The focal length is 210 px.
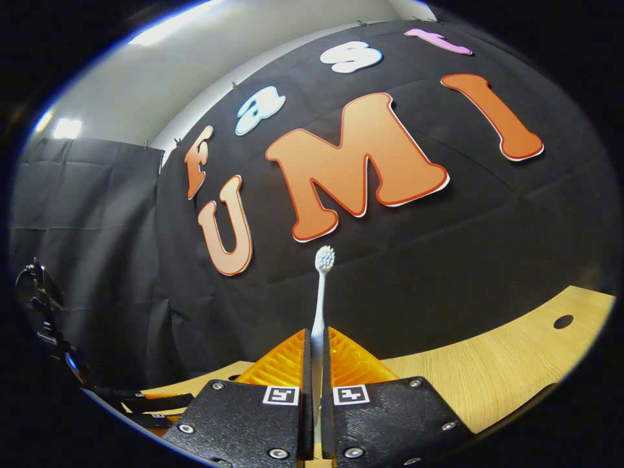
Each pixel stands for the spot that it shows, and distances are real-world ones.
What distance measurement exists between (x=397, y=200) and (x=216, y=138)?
2.421 feet

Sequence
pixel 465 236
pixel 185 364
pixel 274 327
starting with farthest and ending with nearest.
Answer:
pixel 185 364 > pixel 274 327 > pixel 465 236

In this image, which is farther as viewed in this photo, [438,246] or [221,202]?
[221,202]

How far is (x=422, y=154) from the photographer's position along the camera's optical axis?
0.331m

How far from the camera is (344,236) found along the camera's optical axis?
0.424m

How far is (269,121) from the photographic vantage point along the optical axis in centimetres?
54.0

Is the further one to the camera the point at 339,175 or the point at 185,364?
the point at 185,364

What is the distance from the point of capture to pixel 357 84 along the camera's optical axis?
0.394m

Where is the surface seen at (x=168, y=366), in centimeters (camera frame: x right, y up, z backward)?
(-66.1, -67.9, -57.5)

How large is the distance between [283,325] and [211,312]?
0.372m

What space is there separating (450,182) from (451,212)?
65 mm

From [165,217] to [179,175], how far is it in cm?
24.1

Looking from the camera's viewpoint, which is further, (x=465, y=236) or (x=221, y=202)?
(x=221, y=202)

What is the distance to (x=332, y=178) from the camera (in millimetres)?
426

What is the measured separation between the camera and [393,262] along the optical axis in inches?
14.81

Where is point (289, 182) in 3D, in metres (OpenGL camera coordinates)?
(-0.054, 0.141, -0.484)

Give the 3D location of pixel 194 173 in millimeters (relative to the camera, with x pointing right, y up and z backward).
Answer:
(-508, 299, -763)

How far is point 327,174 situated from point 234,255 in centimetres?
38.9

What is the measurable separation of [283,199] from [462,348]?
0.567 metres

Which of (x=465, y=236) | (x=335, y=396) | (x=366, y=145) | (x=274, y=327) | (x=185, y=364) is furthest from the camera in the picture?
(x=185, y=364)

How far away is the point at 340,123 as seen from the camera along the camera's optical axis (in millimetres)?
416

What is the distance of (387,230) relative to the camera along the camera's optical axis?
0.380 m

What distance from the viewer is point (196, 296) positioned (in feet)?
2.369
